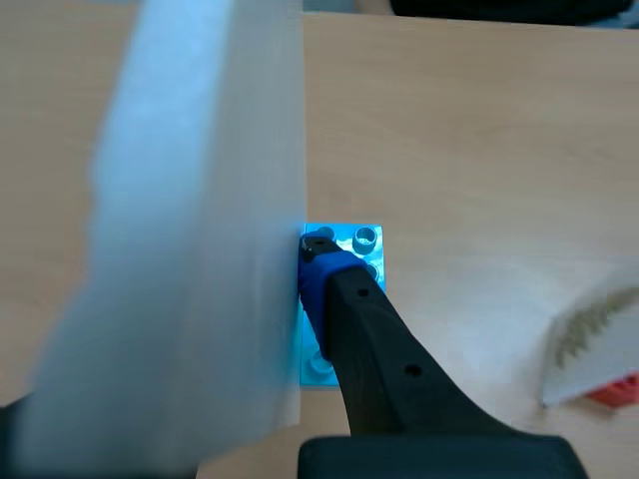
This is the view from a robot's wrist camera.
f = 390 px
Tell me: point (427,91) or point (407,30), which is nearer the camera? Point (427,91)
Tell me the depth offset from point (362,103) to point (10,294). -9.2 centimetres
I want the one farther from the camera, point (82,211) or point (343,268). Point (82,211)
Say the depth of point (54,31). 52.9 centimetres
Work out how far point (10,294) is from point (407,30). 47.0 centimetres
